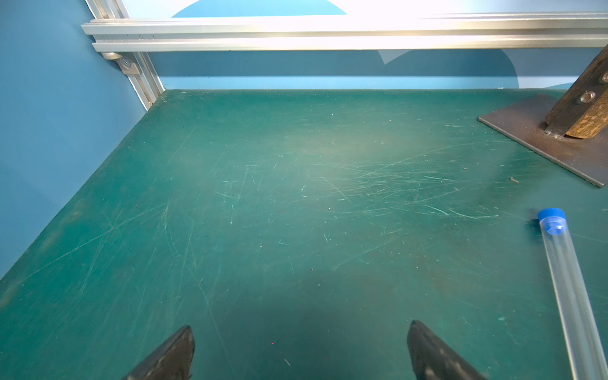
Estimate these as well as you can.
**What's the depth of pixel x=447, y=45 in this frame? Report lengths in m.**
~0.298 metres

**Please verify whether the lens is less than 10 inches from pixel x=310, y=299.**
yes

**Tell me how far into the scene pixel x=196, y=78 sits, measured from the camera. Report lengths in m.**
~0.375 metres

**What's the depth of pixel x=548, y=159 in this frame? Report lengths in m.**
~0.238 metres

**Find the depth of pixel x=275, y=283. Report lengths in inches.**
~6.4 inches

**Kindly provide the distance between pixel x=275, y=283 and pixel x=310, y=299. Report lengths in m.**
~0.029 metres

